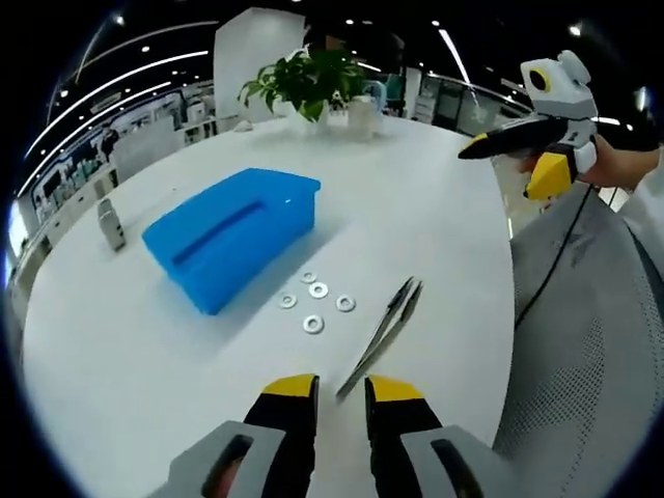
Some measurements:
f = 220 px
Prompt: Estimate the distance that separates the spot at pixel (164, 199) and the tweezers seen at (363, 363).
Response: Roughly 45.3 cm.

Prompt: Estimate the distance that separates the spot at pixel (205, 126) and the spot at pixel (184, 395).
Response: Roughly 384.9 cm.

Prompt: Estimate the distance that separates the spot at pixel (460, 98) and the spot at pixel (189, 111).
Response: Roughly 562.5 cm.

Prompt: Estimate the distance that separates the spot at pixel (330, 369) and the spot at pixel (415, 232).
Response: Roughly 18.6 cm.

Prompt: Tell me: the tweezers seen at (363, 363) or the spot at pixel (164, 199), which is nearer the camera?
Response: The closer one is the tweezers seen at (363, 363).

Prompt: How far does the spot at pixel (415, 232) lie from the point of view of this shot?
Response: Looks like 25.2 cm.

